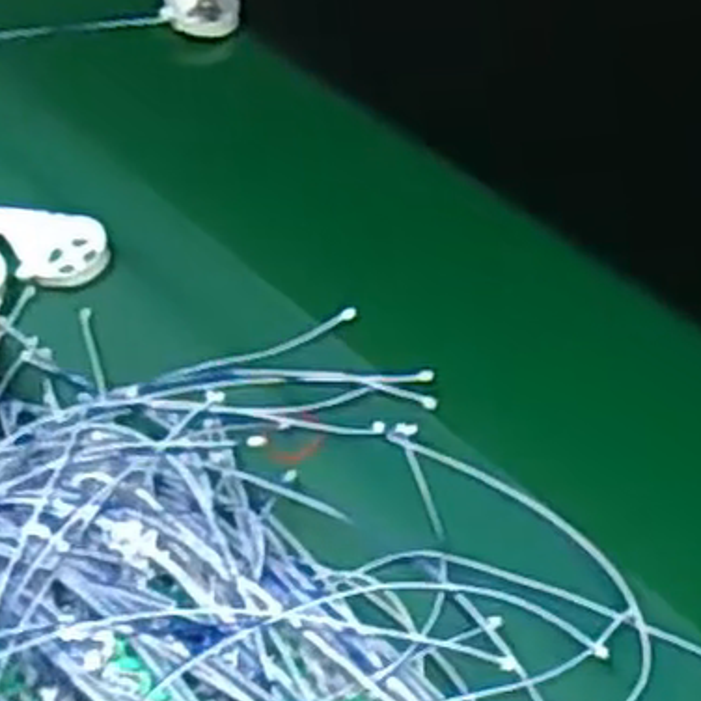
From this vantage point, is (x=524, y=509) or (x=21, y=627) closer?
(x=21, y=627)

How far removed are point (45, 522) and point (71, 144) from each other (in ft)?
1.16

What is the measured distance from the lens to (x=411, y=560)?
554mm

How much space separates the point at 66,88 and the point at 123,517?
421mm

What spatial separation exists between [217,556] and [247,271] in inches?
8.54

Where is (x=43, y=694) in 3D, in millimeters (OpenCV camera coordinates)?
(-118, 132, 494)

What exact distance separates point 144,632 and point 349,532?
0.11m

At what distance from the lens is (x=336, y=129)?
0.78 meters

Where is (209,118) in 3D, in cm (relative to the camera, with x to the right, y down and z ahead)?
(-8.6, -14.2, 81.9)

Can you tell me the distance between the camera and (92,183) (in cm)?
78.4

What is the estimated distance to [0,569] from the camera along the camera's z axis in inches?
20.48

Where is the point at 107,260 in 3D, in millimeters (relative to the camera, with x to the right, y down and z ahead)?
(-135, -49, 735)

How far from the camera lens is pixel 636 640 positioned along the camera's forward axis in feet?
1.69

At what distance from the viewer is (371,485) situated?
23.28 inches

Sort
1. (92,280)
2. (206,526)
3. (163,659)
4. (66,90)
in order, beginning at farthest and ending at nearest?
1. (66,90)
2. (92,280)
3. (206,526)
4. (163,659)

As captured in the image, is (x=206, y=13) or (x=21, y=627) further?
(x=206, y=13)

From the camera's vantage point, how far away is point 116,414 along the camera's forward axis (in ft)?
2.09

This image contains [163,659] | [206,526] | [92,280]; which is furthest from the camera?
[92,280]

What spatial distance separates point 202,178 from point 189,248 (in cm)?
6.3

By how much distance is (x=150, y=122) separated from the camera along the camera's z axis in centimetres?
82.8

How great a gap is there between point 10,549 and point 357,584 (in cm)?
14.2

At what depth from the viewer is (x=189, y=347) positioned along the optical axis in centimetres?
67.9

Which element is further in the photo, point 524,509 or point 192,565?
point 524,509
